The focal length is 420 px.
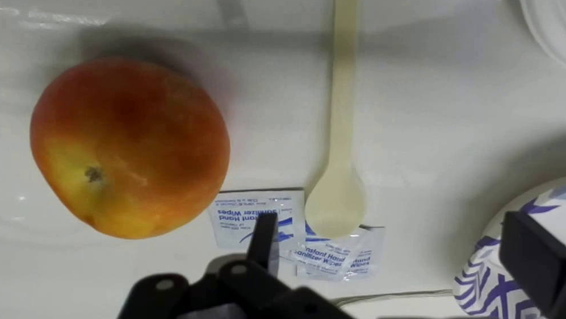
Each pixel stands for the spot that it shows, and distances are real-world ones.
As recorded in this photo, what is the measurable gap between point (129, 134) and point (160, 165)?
15 millimetres

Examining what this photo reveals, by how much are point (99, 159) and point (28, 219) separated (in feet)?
0.432

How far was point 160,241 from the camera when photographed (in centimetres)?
26.7

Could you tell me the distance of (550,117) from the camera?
208 millimetres

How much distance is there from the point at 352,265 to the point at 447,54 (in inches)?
6.12

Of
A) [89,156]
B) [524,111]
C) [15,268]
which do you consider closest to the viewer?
[89,156]

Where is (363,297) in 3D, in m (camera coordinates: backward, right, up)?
(-0.310, 0.061, -0.105)

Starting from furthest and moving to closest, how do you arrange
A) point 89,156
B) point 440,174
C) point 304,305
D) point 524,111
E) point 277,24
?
point 440,174
point 524,111
point 277,24
point 89,156
point 304,305

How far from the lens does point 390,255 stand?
0.279 m

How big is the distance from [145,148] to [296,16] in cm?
8.2

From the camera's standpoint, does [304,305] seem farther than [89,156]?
No

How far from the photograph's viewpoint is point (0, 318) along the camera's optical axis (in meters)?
0.318

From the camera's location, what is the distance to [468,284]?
0.243m

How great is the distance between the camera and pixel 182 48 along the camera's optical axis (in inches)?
7.35

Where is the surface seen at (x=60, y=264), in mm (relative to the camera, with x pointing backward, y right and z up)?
(-279, -144, -69)

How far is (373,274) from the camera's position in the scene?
0.292 m

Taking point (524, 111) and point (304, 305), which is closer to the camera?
point (304, 305)

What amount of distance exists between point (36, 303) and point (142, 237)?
19.2 centimetres

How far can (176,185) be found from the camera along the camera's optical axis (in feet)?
0.527

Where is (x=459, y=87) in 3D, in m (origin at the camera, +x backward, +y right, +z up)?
(-0.198, 0.086, 0.035)

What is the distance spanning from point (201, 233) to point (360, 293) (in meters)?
0.130

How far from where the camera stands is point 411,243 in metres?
0.270

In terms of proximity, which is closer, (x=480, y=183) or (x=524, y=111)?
(x=524, y=111)
